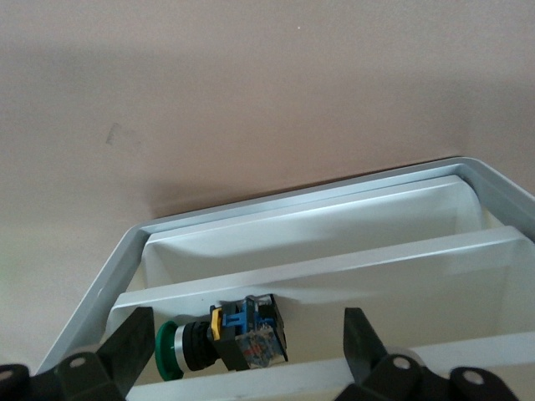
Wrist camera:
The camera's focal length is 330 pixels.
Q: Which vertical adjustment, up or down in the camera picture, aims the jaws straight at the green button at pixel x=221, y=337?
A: To face the green button at pixel x=221, y=337 head-on, the arm should shift in its camera frame down.
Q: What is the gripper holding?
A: Nothing
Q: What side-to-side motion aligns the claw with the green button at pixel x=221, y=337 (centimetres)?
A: The arm's lateral step to align the jaws with the green button at pixel x=221, y=337 is 1.8 cm left.
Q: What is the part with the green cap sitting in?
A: A pale bin with dividers
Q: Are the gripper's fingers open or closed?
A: The gripper's fingers are wide open.
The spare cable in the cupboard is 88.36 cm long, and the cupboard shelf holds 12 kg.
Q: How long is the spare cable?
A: 88.36 cm
